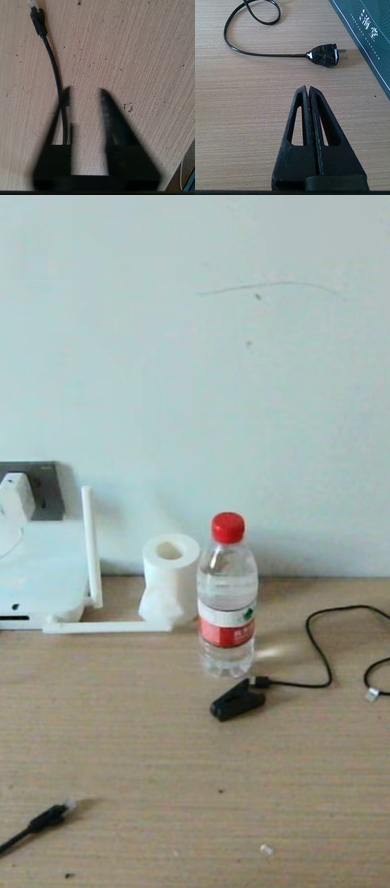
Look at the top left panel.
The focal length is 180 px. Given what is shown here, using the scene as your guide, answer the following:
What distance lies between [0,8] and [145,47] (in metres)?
0.203

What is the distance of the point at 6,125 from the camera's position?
268 mm

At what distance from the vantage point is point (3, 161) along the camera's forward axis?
11.24 inches

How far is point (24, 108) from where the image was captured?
251 millimetres

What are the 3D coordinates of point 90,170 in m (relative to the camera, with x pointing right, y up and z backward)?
(-0.010, -0.101, -0.243)

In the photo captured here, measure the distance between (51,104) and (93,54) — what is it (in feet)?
0.293

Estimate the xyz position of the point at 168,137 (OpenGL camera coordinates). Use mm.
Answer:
(77, -44, -207)

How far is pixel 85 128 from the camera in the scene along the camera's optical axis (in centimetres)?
23.1

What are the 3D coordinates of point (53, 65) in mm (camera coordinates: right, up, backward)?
(-56, 40, -215)

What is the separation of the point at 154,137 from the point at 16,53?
0.210 m

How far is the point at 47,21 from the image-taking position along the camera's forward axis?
8.48 inches

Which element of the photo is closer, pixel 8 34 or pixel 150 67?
pixel 150 67

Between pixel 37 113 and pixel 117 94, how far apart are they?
11.8cm

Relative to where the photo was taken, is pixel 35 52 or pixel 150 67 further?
pixel 35 52

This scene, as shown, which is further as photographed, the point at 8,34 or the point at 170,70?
the point at 8,34

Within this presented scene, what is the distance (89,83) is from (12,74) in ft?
0.392

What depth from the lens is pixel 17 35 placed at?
0.232 metres

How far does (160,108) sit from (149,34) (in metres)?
0.078

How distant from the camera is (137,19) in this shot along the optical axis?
18.9cm

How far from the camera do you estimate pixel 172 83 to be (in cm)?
19.3

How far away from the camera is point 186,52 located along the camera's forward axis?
0.602 ft
